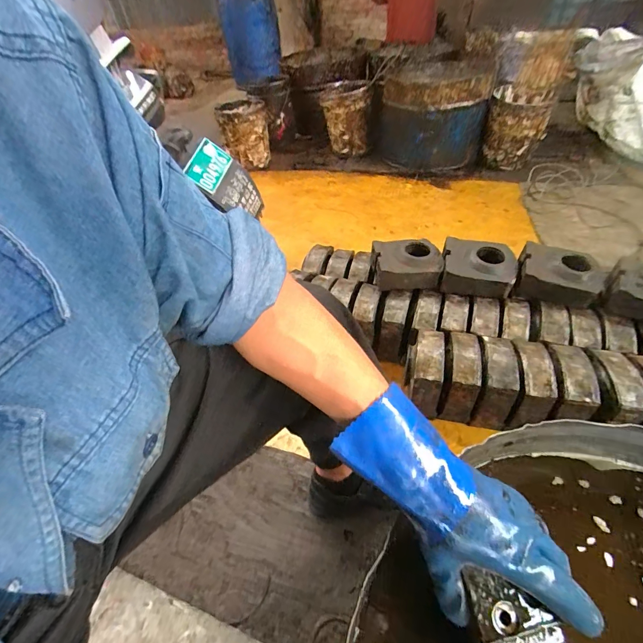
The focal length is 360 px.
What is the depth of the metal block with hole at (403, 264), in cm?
101.3
